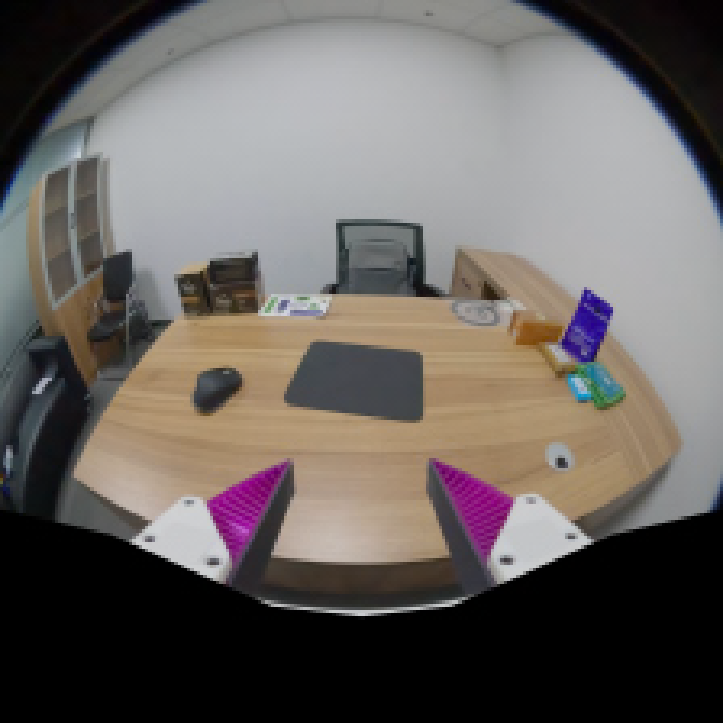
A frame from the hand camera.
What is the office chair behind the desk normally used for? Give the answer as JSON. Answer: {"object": "office chair", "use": "sitting on while working at a desk"}
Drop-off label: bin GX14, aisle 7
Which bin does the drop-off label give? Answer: Bin GX14
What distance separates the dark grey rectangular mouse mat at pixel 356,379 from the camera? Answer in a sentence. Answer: The camera depth at the dark grey rectangular mouse mat at pixel 356,379 is 559 millimetres.
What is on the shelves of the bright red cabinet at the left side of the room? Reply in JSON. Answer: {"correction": "The cabinet on the left is not bright red; it is light wood with glass-panelled doors."}
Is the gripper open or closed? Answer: It is open.
